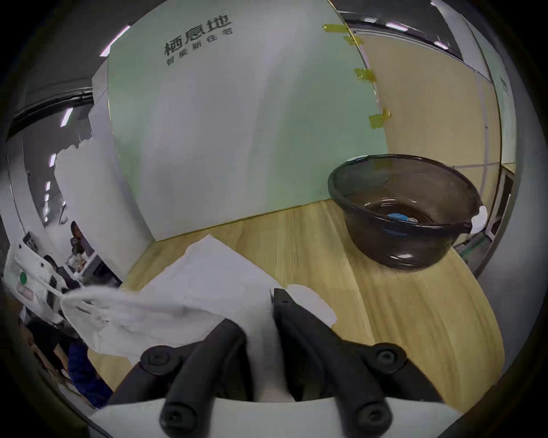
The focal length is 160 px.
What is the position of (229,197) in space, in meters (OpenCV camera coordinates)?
(-0.170, -0.084, 0.600)

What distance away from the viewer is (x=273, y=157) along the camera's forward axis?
527 mm

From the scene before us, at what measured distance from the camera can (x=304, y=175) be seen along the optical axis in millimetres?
548

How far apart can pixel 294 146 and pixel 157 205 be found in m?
0.65

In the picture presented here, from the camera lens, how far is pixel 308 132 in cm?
48.1

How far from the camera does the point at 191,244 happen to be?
589mm

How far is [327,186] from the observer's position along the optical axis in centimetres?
56.0

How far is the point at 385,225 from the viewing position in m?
0.23

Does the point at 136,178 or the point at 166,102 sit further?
the point at 136,178

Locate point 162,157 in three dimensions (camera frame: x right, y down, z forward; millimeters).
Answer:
(-455, -253, 532)

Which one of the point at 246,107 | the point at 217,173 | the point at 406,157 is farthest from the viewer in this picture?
the point at 217,173

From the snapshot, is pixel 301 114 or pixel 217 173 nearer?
pixel 301 114

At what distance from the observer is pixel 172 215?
0.65m

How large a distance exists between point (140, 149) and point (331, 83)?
798 millimetres

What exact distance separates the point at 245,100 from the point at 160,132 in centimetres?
36.9

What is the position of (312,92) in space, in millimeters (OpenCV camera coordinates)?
(127, -417, 418)

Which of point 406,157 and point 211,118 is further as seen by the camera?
point 211,118

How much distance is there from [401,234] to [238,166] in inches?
20.38

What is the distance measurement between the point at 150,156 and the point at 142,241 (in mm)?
451

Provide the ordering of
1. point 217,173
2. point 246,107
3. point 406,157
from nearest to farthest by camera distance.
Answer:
point 406,157, point 246,107, point 217,173

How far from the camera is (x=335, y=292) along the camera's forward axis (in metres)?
0.29

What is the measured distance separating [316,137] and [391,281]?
1.541 feet

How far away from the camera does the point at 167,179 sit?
57.1 cm
